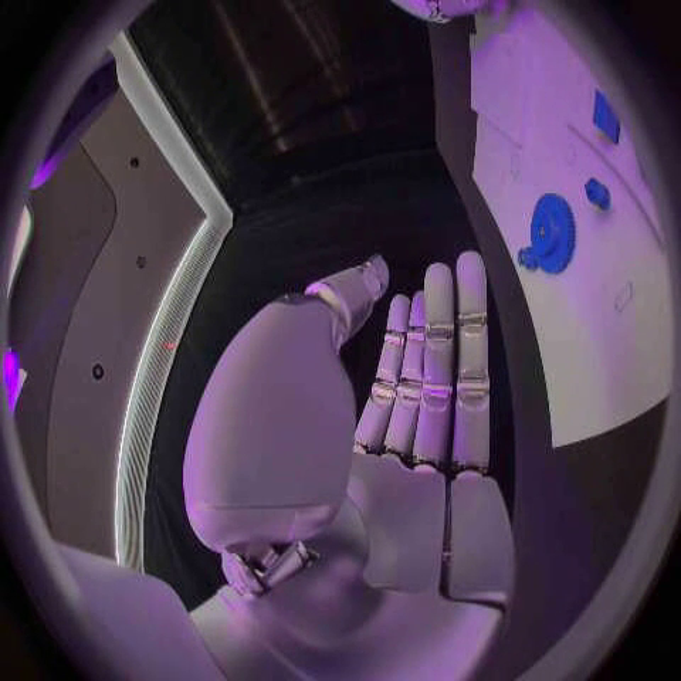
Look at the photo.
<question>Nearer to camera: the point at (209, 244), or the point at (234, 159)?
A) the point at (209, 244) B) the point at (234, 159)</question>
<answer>B)</answer>
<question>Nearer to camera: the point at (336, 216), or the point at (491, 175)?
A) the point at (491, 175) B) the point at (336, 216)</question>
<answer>A)</answer>
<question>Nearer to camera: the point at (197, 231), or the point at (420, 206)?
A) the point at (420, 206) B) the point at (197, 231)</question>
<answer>A)</answer>
